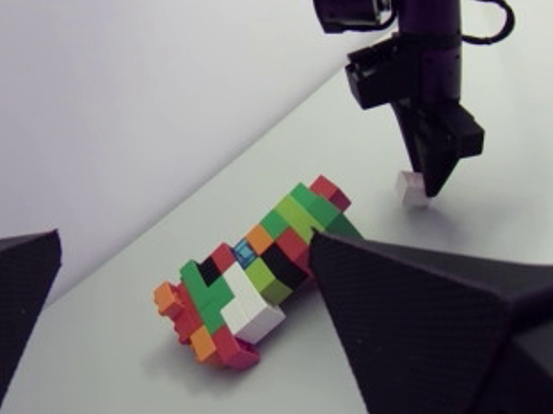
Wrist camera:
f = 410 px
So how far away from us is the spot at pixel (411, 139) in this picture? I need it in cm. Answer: 38.0
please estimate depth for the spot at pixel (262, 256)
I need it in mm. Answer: 366
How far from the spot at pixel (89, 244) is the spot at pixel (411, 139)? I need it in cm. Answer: 56.2
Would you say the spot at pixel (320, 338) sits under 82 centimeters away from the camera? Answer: Yep.
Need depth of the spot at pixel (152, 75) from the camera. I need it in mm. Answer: 665
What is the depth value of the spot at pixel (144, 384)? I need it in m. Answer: 0.372
